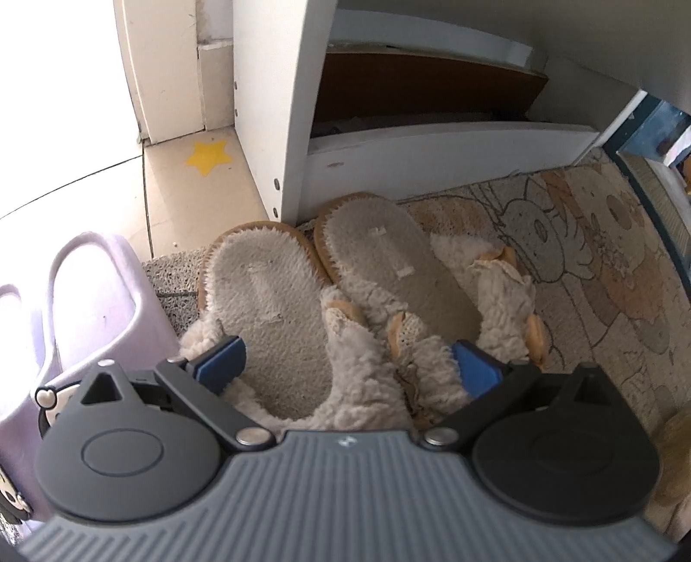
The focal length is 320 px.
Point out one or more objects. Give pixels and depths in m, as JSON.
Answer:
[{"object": "low open shelf", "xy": [432, 138], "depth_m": 0.214}, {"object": "lilac slipper", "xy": [87, 302], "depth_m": 0.180}, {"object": "white cabinet", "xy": [276, 108], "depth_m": 0.150}]

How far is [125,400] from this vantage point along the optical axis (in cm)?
6.4

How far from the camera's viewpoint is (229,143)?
0.276m

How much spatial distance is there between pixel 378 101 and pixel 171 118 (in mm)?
215

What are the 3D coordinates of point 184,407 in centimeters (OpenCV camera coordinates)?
(-4.3, 3.7, 7.2)

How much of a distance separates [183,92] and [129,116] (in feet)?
0.359

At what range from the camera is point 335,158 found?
0.617ft

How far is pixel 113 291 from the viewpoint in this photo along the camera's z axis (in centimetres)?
18.8

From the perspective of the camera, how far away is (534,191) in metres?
0.339

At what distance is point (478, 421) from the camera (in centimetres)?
6.5

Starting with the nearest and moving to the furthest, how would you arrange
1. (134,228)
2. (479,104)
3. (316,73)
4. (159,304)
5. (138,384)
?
(138,384) → (316,73) → (159,304) → (134,228) → (479,104)

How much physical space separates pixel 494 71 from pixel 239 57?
12.64 inches

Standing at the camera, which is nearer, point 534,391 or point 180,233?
point 534,391

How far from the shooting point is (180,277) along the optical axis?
8.10 inches

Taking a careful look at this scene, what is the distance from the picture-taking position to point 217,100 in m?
0.253

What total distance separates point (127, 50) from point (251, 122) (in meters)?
0.136

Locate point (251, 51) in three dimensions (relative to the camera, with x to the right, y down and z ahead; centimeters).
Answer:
(-6.1, -13.7, 16.4)

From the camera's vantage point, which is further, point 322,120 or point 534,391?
point 322,120
